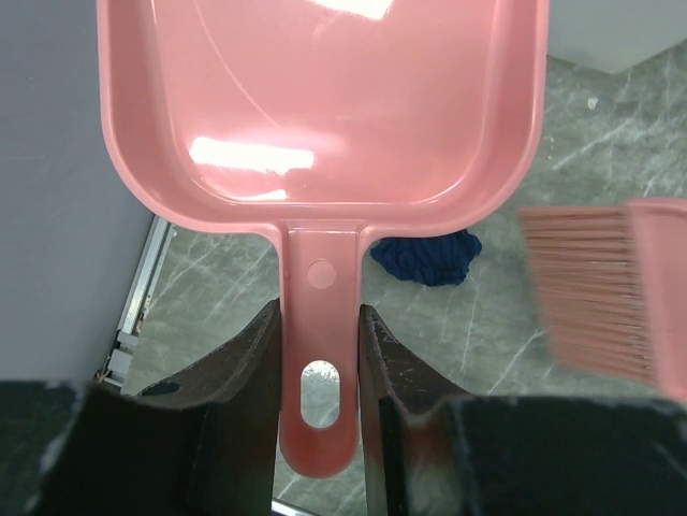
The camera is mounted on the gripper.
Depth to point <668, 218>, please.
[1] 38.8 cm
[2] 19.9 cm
[2] 19.9 cm
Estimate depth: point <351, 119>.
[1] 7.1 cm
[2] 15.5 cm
[2] 15.5 cm
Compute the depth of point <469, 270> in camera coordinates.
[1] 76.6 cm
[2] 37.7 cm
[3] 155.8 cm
[2] 37.7 cm
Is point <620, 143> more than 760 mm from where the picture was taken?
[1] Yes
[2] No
[2] No
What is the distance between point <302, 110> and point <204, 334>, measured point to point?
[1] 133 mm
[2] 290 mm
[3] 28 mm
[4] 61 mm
[2] 290 mm
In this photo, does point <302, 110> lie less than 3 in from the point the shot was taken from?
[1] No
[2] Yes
[1] No
